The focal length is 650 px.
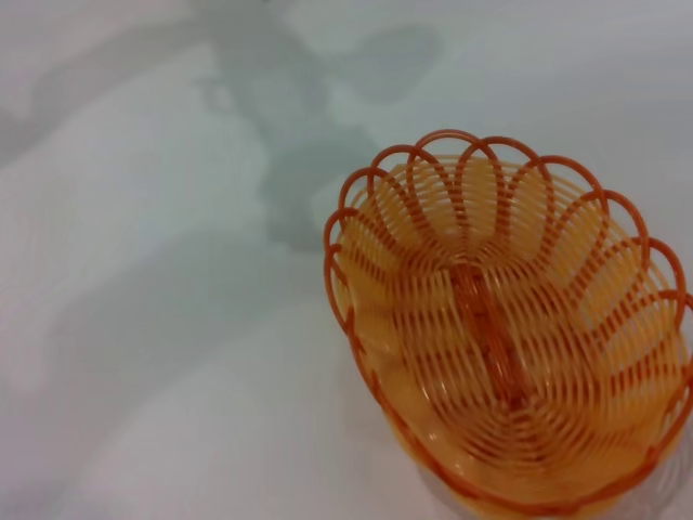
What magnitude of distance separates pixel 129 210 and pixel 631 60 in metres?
0.366

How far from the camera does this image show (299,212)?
1.274 feet

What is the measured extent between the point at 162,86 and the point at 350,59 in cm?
14.1

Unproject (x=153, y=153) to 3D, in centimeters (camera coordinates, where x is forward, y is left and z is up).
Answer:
(43.2, 13.1, 7.1)

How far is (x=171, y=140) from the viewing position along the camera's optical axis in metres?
0.441

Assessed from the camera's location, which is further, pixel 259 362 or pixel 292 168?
pixel 292 168

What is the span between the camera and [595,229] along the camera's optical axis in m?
0.290

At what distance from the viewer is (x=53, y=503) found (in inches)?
10.84

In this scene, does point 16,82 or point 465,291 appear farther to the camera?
point 16,82

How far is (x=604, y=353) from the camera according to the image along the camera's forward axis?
0.889ft

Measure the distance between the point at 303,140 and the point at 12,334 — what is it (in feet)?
0.681

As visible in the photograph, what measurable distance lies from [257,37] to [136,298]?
0.882 ft

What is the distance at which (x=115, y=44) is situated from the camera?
529 millimetres

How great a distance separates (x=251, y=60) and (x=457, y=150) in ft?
0.611

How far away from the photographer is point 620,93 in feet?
1.489

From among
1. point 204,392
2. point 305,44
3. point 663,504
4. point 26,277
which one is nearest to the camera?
point 663,504

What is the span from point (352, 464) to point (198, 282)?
134 millimetres

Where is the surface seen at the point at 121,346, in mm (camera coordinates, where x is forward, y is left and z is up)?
(329, 116, -42)

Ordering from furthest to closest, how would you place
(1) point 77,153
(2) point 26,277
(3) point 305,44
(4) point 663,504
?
(3) point 305,44 > (1) point 77,153 > (2) point 26,277 > (4) point 663,504

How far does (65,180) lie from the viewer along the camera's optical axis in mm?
417

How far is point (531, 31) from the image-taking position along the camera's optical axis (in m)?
0.514

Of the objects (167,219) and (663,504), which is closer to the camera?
(663,504)

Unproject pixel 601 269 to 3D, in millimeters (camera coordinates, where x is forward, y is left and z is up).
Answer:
(282, -106, -3)
